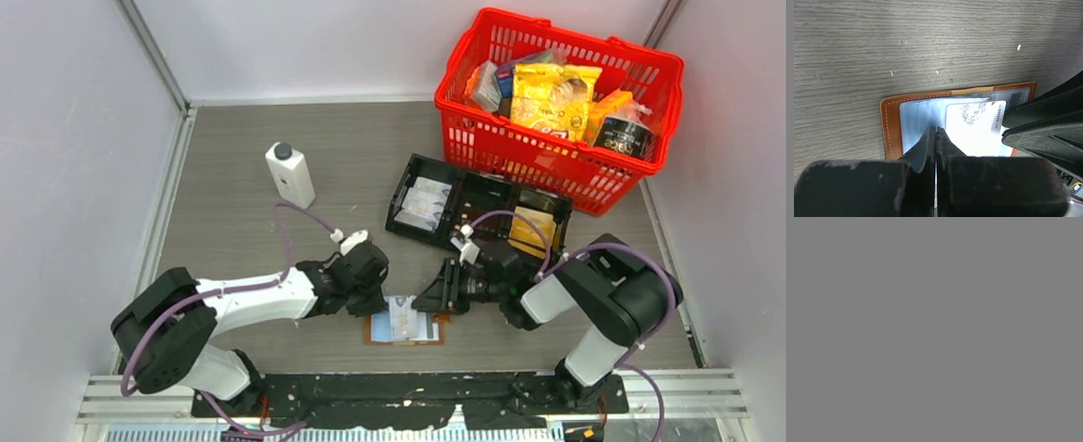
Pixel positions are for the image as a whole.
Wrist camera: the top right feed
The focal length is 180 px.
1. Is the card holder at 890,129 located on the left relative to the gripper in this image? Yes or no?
yes
